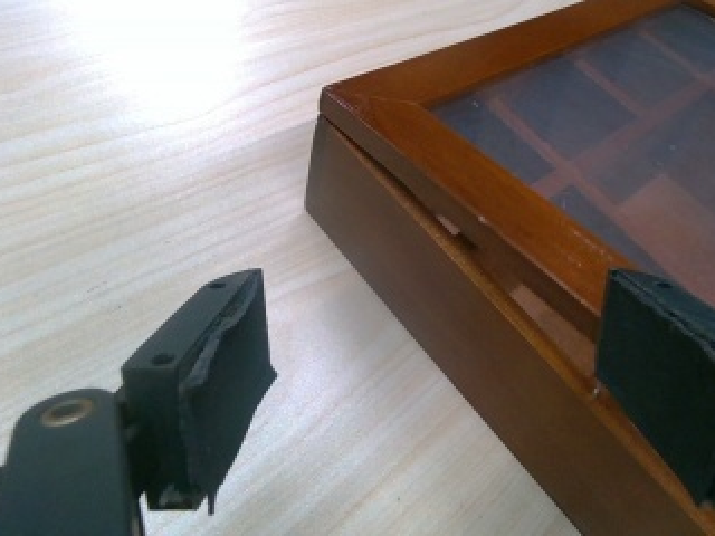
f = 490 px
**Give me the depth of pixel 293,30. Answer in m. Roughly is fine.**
0.27

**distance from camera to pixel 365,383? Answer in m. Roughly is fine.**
0.17

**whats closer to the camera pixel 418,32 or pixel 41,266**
pixel 41,266

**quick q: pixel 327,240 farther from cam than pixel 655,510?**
yes

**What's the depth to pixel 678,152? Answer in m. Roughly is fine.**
0.19

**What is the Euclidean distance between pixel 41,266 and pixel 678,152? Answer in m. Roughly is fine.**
0.24

